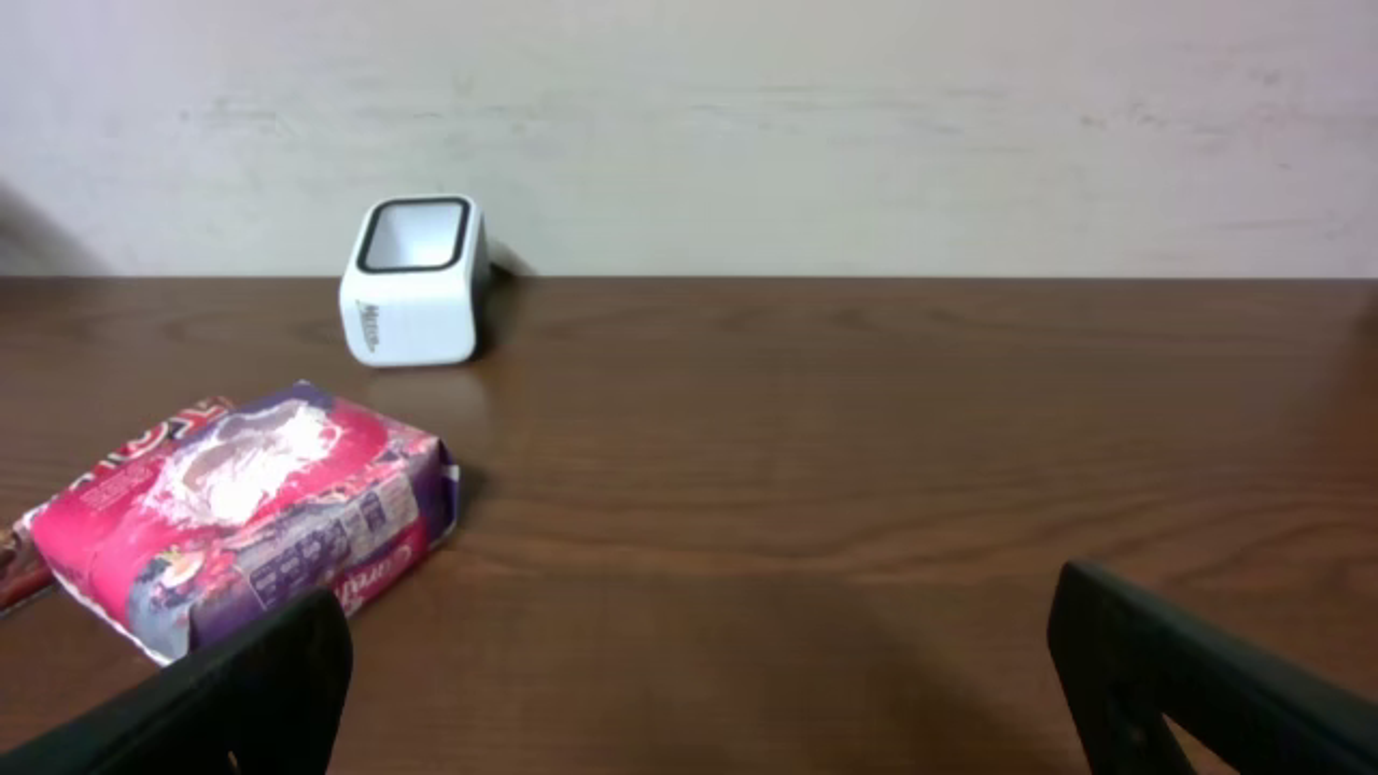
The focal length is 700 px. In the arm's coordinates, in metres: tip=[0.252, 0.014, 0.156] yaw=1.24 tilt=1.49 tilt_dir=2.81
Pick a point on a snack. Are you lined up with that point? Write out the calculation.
Snack: pixel (293, 502)
Spot straight below the gripper: below the picture
Gap right in the picture ≈ -0.161 m
Gap up in the picture ≈ 0.154 m
Picture right, in the arm's axes = (cos(yaw), sin(yaw)) = (cos(1.24), sin(1.24)) = (0.325, 0.946)
Picture up, in the arm's axes = (-sin(yaw), cos(yaw)) = (-0.946, 0.325)
Move = gap right * picture right + gap up * picture up = -0.161 * (0.325, 0.946) + 0.154 * (-0.946, 0.325) = (-0.198, -0.102) m
New position = tip + move = (0.252, 0.014) + (-0.198, -0.102) = (0.054, -0.088) m
Length of the move = sqrt((-0.198)^2 + (-0.102)^2) = 0.223 m
Lined up (within 0.02 m)? 0.223 >= 0.02, so no
